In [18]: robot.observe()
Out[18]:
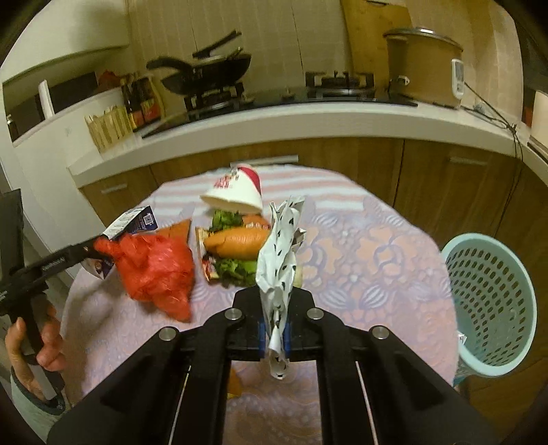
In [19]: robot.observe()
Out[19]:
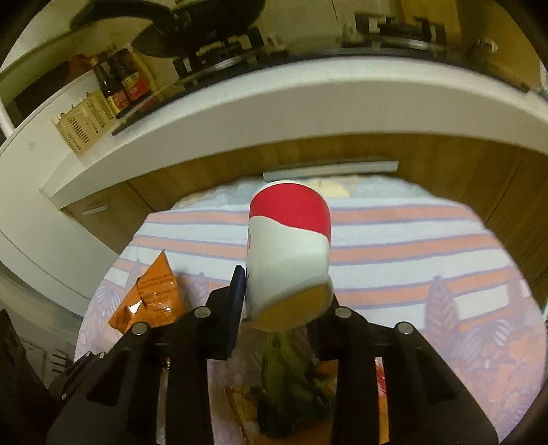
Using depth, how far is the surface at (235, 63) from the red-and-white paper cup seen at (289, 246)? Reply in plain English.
The distance of the surface at (235, 63) from the red-and-white paper cup seen at (289, 246) is about 375 mm.
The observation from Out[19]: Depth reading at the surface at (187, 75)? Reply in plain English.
The surface at (187, 75) appears at a camera distance of 354 mm.
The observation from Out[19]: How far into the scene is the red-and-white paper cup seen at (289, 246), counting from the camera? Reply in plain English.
The distance from the camera to the red-and-white paper cup seen at (289, 246) comes out to 85 mm.
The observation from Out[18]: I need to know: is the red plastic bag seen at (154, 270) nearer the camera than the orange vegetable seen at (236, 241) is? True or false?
True.
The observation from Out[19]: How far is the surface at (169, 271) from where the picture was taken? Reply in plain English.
The depth at the surface at (169, 271) is 139 mm.
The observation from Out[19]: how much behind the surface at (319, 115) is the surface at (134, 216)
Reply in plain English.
Seen from the camera, the surface at (134, 216) lies further off than the surface at (319, 115) by about 199 mm.
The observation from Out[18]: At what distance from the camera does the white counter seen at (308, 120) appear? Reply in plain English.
Along the camera's viewing axis, the white counter seen at (308, 120) is 344 mm out.
